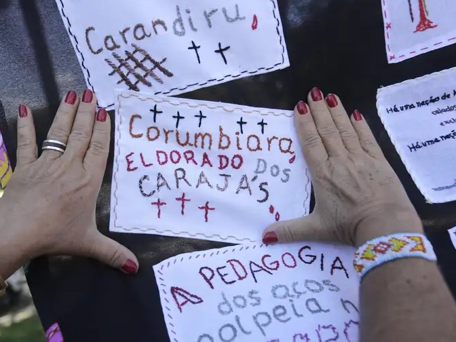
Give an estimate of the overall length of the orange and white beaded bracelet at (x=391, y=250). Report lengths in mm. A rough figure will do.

65 millimetres.

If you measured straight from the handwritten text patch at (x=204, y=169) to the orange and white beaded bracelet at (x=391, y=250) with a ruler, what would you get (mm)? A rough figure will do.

185 millimetres.

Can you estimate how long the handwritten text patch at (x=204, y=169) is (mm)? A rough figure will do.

186 millimetres.

